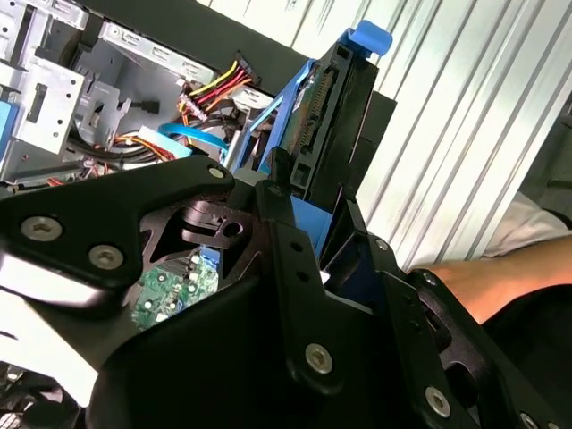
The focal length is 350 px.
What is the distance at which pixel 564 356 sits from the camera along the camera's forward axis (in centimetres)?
55.3

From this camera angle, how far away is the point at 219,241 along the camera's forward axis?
113mm

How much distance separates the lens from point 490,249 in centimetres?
73.6

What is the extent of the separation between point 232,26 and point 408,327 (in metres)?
0.233

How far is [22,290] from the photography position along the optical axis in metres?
0.062

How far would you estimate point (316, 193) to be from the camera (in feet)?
0.455

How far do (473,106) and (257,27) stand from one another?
291 mm

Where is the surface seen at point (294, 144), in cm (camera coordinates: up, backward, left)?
(2.8, -14.7, -0.4)

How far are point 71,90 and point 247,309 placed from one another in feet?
0.828

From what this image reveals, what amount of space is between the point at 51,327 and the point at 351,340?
0.061 m

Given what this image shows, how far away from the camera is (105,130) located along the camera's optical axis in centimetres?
35.6

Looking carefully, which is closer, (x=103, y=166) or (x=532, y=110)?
(x=103, y=166)

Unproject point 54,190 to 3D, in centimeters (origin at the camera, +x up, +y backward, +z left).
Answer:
(0.5, -7.5, 4.9)

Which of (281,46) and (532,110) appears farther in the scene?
(532,110)

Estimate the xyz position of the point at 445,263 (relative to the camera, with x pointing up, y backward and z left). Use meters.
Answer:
(-0.071, -0.493, -0.225)

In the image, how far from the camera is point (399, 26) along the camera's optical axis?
0.428m

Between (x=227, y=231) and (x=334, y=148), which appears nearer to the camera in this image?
(x=227, y=231)

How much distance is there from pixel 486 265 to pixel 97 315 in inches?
20.79

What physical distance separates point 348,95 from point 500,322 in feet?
2.207

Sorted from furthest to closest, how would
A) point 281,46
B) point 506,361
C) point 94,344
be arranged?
1. point 281,46
2. point 506,361
3. point 94,344

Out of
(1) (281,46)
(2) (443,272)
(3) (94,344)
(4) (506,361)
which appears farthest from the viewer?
(2) (443,272)

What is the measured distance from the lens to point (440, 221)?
0.481 meters

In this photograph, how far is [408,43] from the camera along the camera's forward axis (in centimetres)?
43.3
